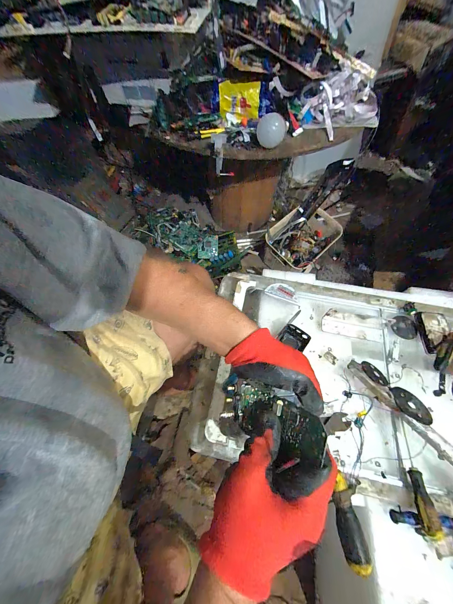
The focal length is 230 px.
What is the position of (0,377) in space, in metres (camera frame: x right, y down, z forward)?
(-0.193, 0.065, 0.194)

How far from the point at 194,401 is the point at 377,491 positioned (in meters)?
0.343

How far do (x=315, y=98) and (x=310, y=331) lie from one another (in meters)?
0.563

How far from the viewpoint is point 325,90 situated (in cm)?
54.2

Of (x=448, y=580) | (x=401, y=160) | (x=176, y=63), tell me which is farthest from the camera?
(x=401, y=160)

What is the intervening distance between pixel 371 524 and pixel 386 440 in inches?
5.15

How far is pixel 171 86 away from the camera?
1.769ft

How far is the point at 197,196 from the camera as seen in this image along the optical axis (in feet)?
3.582

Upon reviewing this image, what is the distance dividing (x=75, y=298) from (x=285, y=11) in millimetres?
909

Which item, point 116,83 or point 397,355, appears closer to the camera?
point 397,355

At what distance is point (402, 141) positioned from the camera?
4.398ft

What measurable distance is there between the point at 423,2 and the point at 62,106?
1507 mm

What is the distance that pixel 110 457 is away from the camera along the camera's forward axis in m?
0.291

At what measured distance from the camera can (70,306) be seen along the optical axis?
0.249 metres

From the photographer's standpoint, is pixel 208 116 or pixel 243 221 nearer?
pixel 208 116

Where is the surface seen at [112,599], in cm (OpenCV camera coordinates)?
(-13.7, 35.7, 27.3)

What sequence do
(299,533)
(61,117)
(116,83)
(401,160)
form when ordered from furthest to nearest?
(401,160) > (61,117) > (116,83) > (299,533)

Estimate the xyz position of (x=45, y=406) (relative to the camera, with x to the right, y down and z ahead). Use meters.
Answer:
(-0.187, 0.108, 0.234)

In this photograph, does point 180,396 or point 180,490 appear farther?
point 180,396

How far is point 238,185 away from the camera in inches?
33.05

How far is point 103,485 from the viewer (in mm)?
282

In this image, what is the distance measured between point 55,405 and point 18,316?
3.96 inches

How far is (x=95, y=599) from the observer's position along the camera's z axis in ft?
0.873
